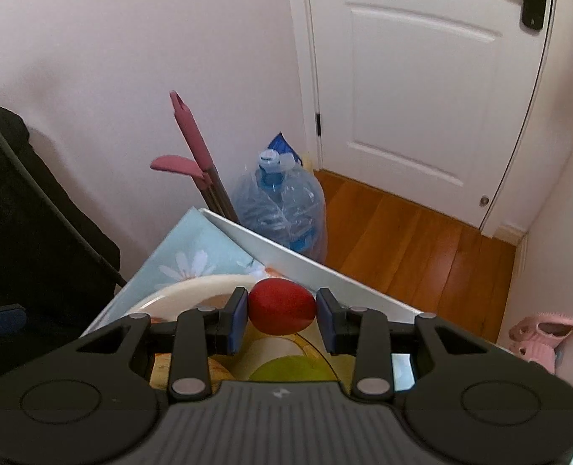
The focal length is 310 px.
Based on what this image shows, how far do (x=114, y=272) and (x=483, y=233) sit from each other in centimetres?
129.0

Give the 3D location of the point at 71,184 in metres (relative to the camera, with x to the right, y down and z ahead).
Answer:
(-0.461, -0.098, 0.554)

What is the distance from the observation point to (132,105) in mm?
610

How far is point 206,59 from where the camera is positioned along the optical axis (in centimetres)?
72.3

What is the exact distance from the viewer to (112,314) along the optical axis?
195 mm

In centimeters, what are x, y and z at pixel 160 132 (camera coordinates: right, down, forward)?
(-31.4, -24.8, 71.3)

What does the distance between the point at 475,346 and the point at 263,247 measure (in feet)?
0.569

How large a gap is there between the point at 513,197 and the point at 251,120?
98.8 centimetres

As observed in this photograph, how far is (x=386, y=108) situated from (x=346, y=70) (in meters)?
0.196

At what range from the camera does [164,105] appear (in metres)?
0.686

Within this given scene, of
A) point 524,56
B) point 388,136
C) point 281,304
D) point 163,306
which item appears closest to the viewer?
point 281,304

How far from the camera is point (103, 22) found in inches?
17.46

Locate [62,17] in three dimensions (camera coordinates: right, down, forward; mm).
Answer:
(-416, -395, 364)

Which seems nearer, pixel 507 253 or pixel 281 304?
pixel 281 304

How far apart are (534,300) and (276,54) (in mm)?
1146

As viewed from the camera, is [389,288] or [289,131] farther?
[289,131]

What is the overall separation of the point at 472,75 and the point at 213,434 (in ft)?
3.371

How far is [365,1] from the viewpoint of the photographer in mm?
751

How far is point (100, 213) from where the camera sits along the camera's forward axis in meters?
0.649

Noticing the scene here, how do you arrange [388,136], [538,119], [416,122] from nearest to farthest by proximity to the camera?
1. [538,119]
2. [416,122]
3. [388,136]

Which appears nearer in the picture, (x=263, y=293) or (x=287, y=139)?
(x=263, y=293)

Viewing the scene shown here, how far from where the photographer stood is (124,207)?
27.87 inches

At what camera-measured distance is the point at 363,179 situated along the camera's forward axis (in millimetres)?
1344
